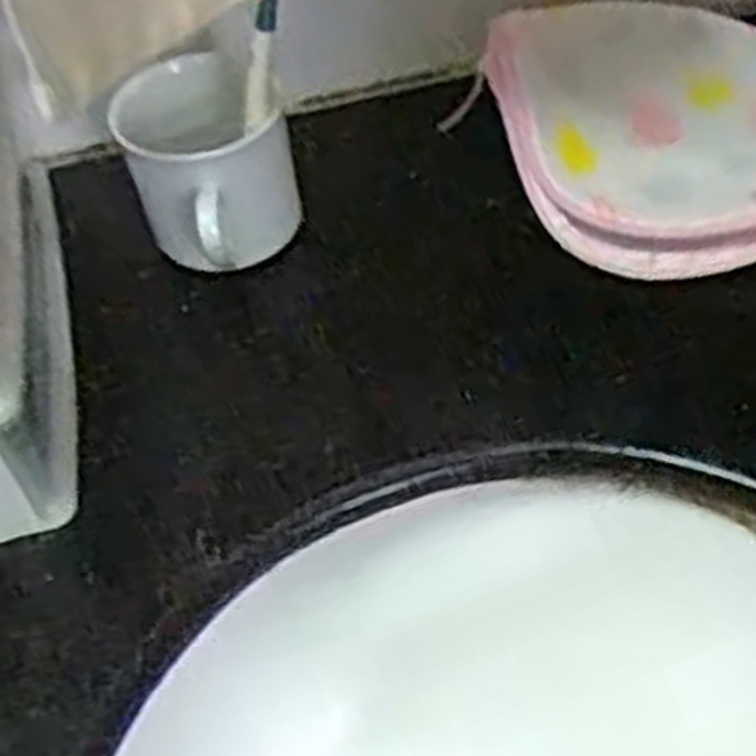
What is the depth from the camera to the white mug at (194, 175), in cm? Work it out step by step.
Edge pixels: (171, 57), (255, 266)
Physical size parallel to the image plane ≈ 10.6 cm
Size in pixels = sqrt((255 - 171)^2 + (266 - 57)^2) = 225 px
Focal length ≈ 1260 px
Distance from the camera = focal length * physical size / size in pixels = 1260 * 10.6 / 225 = 59.4 cm
